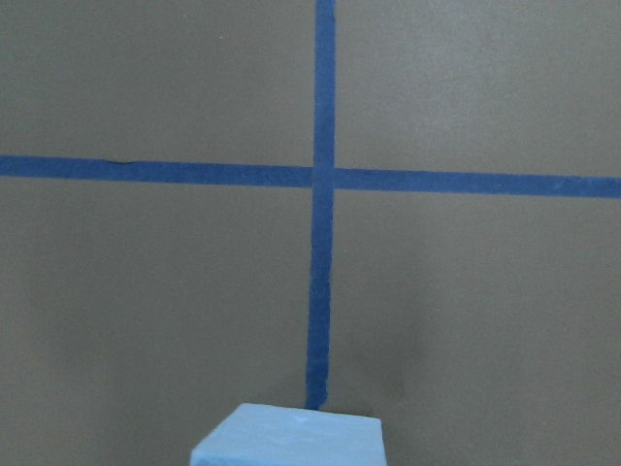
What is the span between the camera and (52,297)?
203 mm

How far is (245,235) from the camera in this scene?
0.207 meters

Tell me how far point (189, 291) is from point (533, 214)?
162mm

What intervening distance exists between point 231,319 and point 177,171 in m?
0.074

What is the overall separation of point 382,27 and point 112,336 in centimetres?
19.4

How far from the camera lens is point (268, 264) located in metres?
0.205

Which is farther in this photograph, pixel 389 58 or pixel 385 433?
pixel 389 58

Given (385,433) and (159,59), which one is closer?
(385,433)

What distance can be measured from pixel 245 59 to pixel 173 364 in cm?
14.7

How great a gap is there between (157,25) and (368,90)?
10.8 cm

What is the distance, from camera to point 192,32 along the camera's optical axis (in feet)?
0.720

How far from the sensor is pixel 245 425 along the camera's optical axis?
0.157m

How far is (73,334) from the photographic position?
0.201 metres

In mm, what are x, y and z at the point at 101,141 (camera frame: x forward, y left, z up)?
(212, 99, 43)

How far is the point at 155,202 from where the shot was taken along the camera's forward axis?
0.685 feet

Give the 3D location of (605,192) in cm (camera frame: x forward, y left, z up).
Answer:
(20.9, -13.8, 1.8)

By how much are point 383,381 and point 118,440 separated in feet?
0.389

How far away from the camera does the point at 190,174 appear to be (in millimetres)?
211

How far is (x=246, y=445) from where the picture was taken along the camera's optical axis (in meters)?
0.138

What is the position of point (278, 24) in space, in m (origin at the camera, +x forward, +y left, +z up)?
(0.220, 0.016, 0.102)
